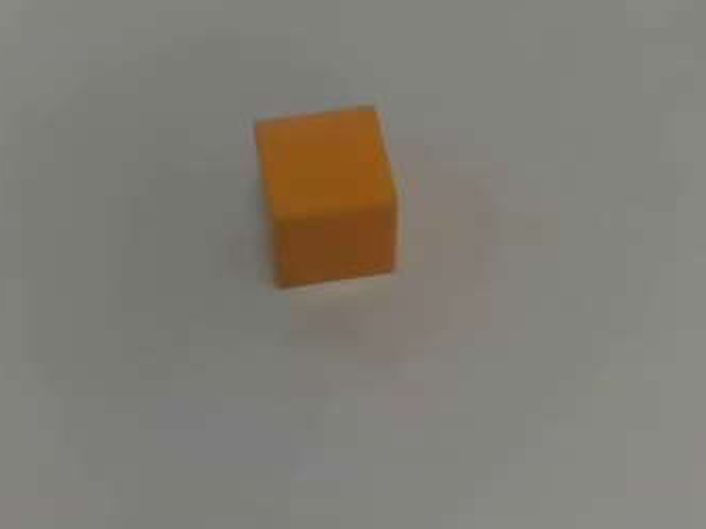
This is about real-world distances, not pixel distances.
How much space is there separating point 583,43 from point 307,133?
13.2 cm

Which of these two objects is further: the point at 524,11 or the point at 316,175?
the point at 524,11

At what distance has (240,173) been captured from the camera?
0.429 meters

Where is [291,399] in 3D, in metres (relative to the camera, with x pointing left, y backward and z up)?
(0.018, -0.376, -0.040)

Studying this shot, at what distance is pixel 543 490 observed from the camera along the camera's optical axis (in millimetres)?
359

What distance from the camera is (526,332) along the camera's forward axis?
39.1cm

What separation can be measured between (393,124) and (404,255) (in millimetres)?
57

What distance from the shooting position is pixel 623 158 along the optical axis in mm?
434

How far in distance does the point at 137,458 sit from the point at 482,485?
0.322 ft

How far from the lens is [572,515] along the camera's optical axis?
0.355 metres

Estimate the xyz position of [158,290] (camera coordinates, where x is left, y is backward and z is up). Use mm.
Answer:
(61, -399, -8)

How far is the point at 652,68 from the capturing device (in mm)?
460

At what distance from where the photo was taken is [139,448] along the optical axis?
1.199ft

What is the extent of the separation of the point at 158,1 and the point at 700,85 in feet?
0.656

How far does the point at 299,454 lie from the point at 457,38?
180mm

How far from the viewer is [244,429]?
14.55 inches

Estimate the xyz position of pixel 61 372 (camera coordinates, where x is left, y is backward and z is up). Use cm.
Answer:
(8.8, -38.0, -3.3)

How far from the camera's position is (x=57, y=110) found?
1.461ft

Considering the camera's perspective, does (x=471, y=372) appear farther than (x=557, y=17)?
No

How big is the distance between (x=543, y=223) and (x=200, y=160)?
0.117m
